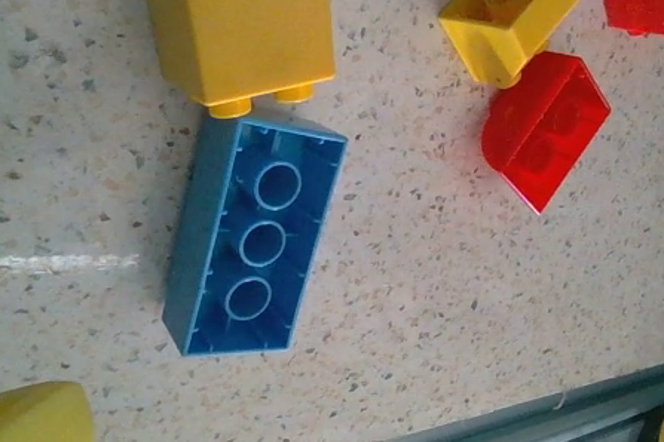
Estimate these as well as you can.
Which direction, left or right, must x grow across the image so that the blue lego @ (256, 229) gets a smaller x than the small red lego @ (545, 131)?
right

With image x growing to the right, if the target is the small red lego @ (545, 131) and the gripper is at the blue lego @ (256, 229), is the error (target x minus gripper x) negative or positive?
positive

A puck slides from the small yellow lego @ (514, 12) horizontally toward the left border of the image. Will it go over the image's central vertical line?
yes

